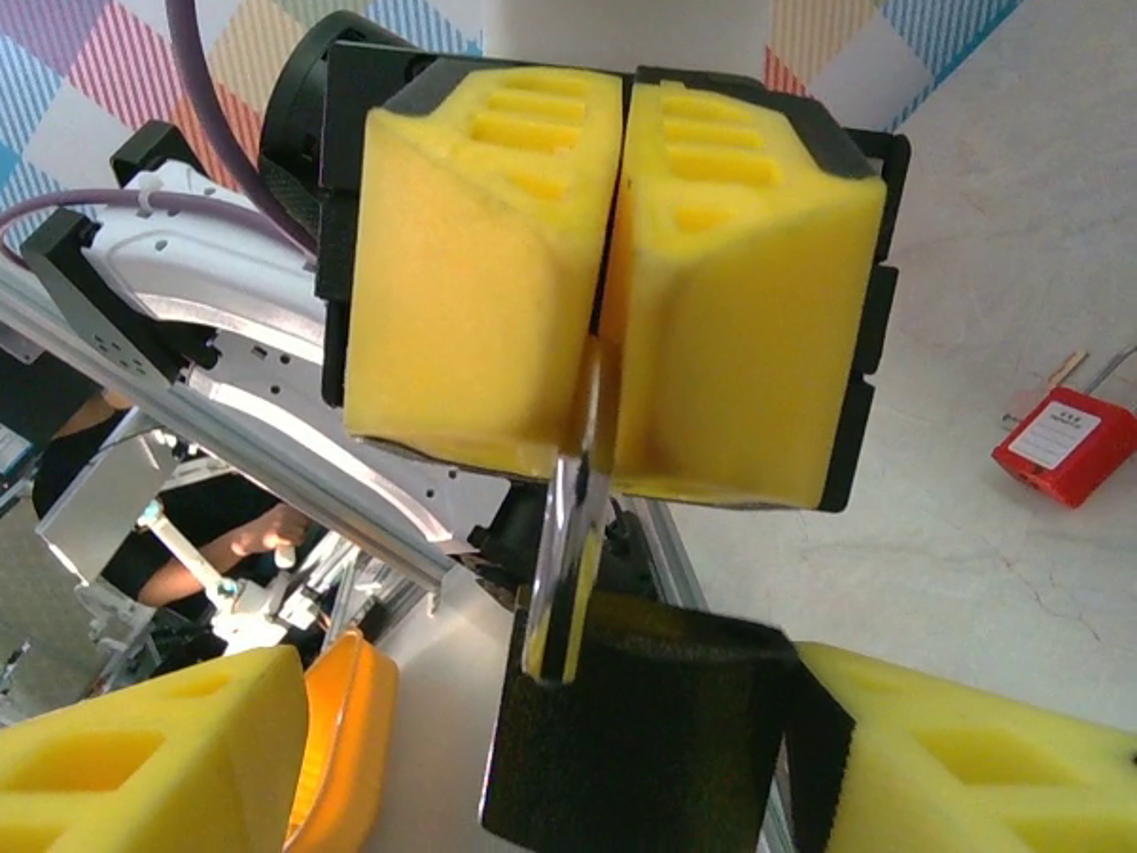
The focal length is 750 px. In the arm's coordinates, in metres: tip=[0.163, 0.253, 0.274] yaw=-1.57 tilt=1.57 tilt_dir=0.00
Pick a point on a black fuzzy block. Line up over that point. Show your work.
Black fuzzy block: pixel (655, 731)
Going straight down, the gripper lands: below the picture
Error right in the picture: about 0.014 m
Error up in the picture: about -0.013 m (measured in the arm's xy plane; from this camera angle, the point appears above the landing spot)
Picture right, in the arm's axes = (cos(yaw), sin(yaw)) = (cos(-1.57), sin(-1.57)) = (0.001, -1.000)
Picture up, in the arm's axes = (-sin(yaw), cos(yaw)) = (1.000, 0.001)
Move = error right * picture right + error up * picture up = 0.014 * (0.001, -1.000) + (-0.013) * (1.000, 0.001) = (-0.013, -0.014) m
New position = tip + move = (0.163, 0.253) + (-0.013, -0.014) = (0.150, 0.239) m
Distance to move = sqrt((-0.013)^2 + (-0.014)^2) = 0.019 m
Lined up before moving (within 0.02 m)? 0.019 < 0.02, so yes
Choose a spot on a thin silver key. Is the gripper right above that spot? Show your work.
Thin silver key: pixel (566, 570)
Going straight down, the gripper lands: below the picture
Error right in the picture: about 0.025 m
Error up in the picture: about -0.016 m (measured in the arm's xy plane; from this camera angle, the point appears above the landing spot)
Picture right, in the arm's axes = (cos(yaw), sin(yaw)) = (cos(-1.57), sin(-1.57)) = (0.001, -1.000)
Picture up, in the arm's axes = (-sin(yaw), cos(yaw)) = (1.000, 0.001)
Move = error right * picture right + error up * picture up = 0.025 * (0.001, -1.000) + (-0.016) * (1.000, 0.001) = (-0.016, -0.025) m
New position = tip + move = (0.163, 0.253) + (-0.016, -0.025) = (0.147, 0.228) m
Distance to move = sqrt((-0.016)^2 + (-0.025)^2) = 0.030 m
Lined up (within 0.02 m)? 0.030 >= 0.02, so no
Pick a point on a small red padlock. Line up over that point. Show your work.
Small red padlock: pixel (1067, 441)
Going straight down, the gripper lands: below the picture
Error right in the picture: about 0.096 m
Error up in the picture: about 0.220 m
Picture right, in the arm's axes = (cos(yaw), sin(yaw)) = (cos(-1.57), sin(-1.57)) = (0.001, -1.000)
Picture up, in the arm's axes = (-sin(yaw), cos(yaw)) = (1.000, 0.001)
Move = error right * picture right + error up * picture up = 0.096 * (0.001, -1.000) + 0.220 * (1.000, 0.001) = (0.220, -0.096) m
New position = tip + move = (0.163, 0.253) + (0.220, -0.096) = (0.383, 0.157) m
Distance to move = sqrt(0.220^2 + (-0.096)^2) = 0.240 m
Lined up before moving (within 0.02 m)? 0.240 >= 0.02, so no
